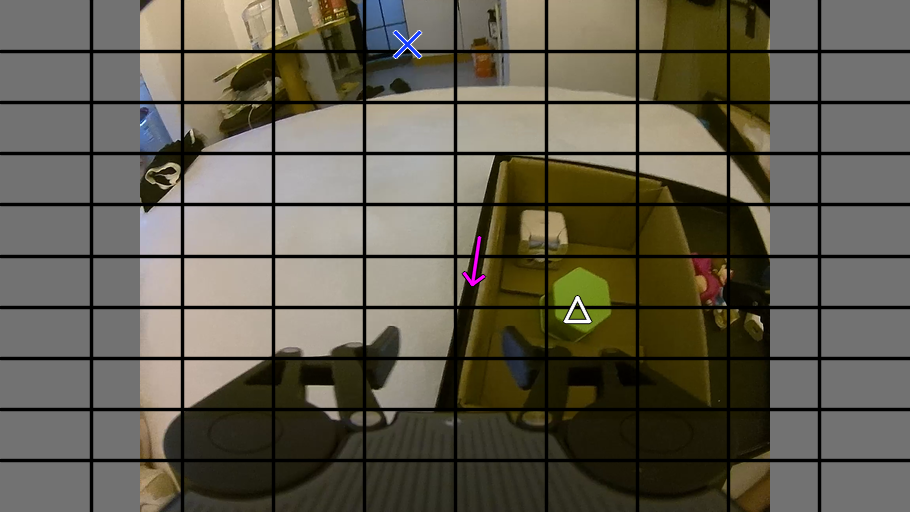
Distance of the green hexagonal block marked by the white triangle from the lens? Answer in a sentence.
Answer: The green hexagonal block marked by the white triangle lies at roughly 20.1 cm from the camera.
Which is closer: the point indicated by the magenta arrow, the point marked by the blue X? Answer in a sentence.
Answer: Weighing the point indicated by the magenta arrow against the point marked by the blue X for camera distance, the nearer is the point indicated by the magenta arrow.
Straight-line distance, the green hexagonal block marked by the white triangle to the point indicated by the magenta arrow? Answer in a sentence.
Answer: The 3D distance between the green hexagonal block marked by the white triangle and the point indicated by the magenta arrow comes to 10.2 cm.
